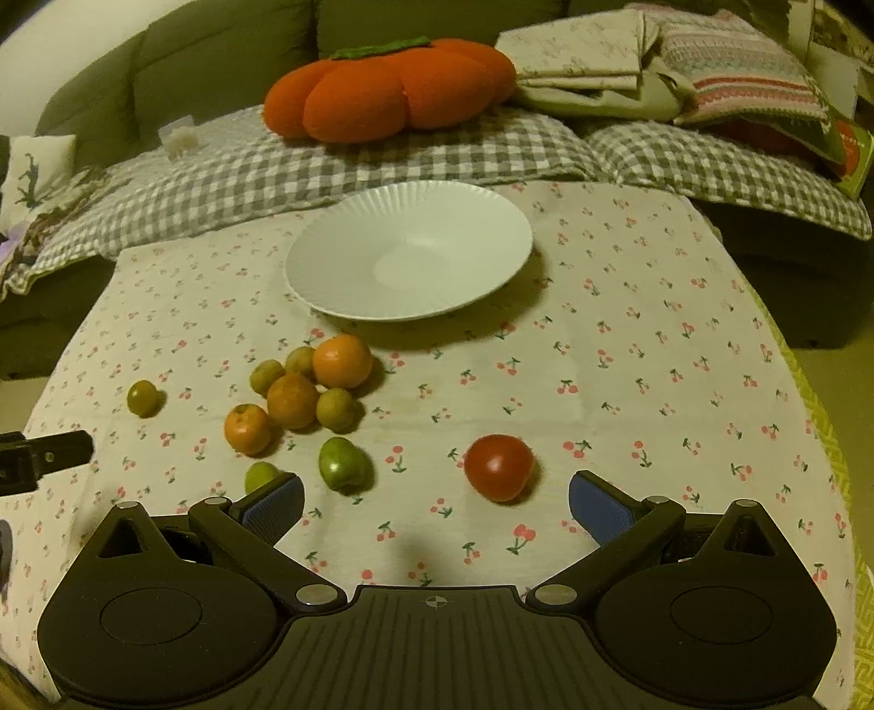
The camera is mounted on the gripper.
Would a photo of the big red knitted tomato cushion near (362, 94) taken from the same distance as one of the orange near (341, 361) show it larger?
yes
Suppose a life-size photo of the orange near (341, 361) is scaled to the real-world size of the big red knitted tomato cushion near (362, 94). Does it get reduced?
no
